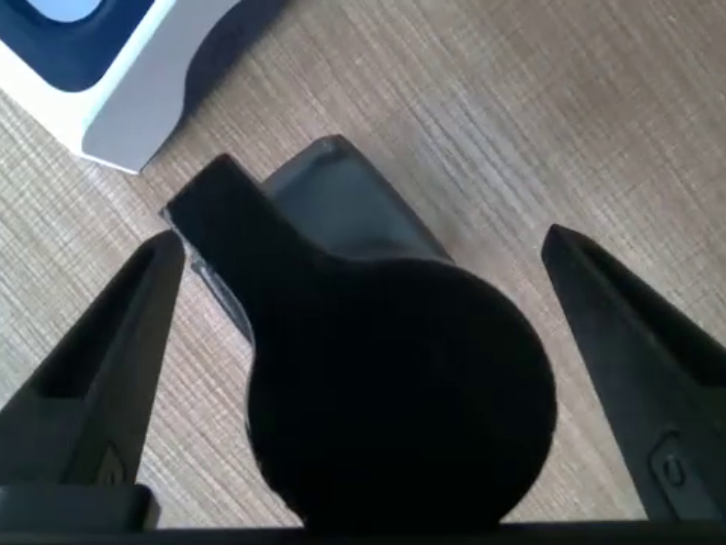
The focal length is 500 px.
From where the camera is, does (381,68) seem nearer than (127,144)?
No

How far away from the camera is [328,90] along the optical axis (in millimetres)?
167

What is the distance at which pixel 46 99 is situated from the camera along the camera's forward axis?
109 millimetres

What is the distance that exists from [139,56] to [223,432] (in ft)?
0.43

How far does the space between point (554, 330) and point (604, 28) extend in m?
0.10

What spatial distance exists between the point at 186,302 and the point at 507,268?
11.5 centimetres

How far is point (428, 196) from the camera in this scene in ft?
0.57

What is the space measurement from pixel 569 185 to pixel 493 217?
0.03m

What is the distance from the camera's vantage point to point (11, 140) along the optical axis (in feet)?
0.54

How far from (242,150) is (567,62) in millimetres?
112

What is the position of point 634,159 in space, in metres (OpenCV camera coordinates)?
(0.091, -0.038, 0.174)

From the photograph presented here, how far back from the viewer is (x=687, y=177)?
0.17 m

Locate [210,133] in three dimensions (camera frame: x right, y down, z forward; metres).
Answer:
(-0.053, -0.048, 0.167)

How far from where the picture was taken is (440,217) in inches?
6.86

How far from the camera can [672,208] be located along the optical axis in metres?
0.18

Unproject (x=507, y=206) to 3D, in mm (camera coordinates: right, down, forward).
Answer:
(49, -23, 175)

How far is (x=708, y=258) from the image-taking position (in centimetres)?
18.0

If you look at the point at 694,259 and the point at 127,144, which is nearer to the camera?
the point at 127,144

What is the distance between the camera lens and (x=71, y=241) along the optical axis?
17.1 cm

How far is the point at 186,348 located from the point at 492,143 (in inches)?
5.13

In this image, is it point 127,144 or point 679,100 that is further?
point 679,100
